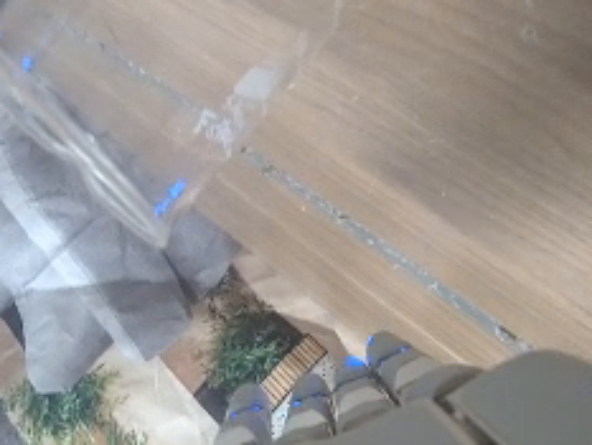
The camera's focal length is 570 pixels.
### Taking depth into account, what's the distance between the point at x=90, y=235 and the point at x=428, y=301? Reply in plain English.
The straight-line distance between the point at x=90, y=235 and the point at x=428, y=301 is 47.2 cm.

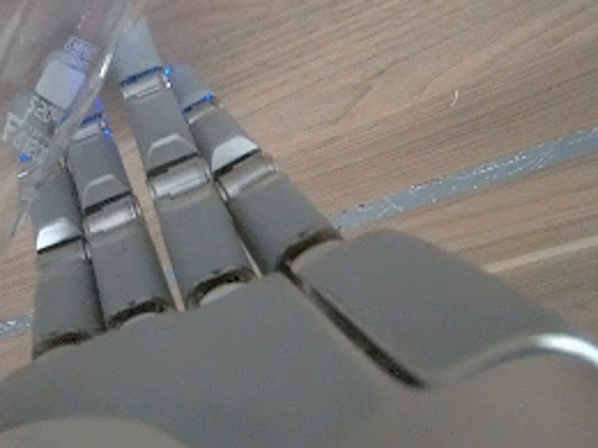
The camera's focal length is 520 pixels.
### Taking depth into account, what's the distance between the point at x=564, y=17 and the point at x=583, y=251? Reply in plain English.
The straight-line distance between the point at x=564, y=17 and the point at x=583, y=251 is 19.5 cm.

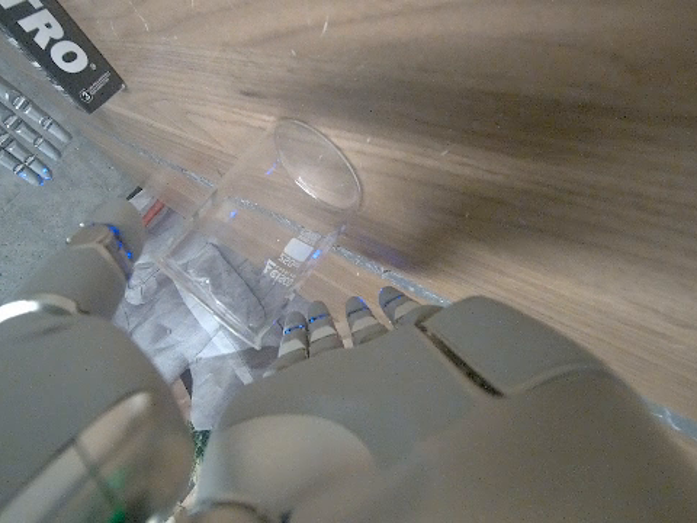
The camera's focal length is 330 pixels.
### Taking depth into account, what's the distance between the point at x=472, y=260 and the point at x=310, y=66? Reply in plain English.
The straight-line distance between the point at x=472, y=260 and the point at x=310, y=66 is 11.3 cm.

